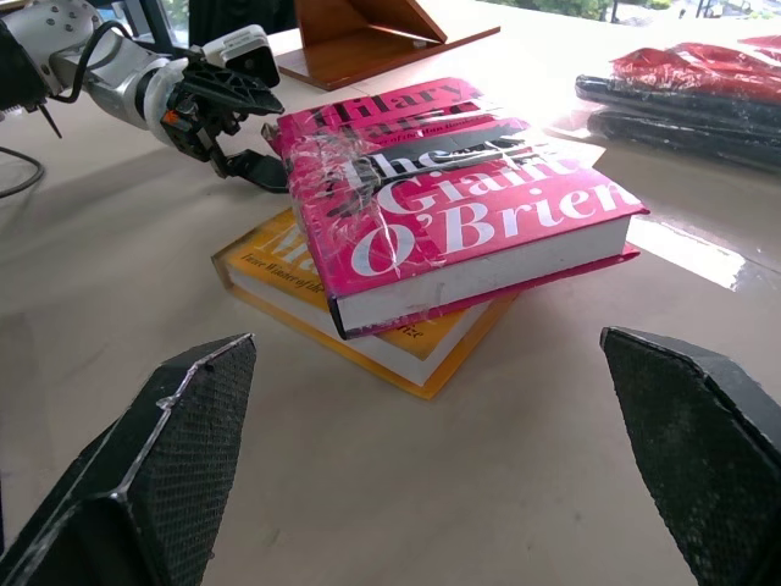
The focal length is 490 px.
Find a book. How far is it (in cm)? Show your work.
Location: (437, 206)
Edge pixels: (304, 232), (575, 155)
Size in the image = √((575 - 304)² + (232 - 155)²) = 282 px
Physical size ≈ 14.7 cm
Distance from the camera = focal length × physical size / size in the image = 490 × 14.7 / 282 = 25.5 cm
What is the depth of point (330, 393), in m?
0.223
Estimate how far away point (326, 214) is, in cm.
24.3
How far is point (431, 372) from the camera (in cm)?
21.9
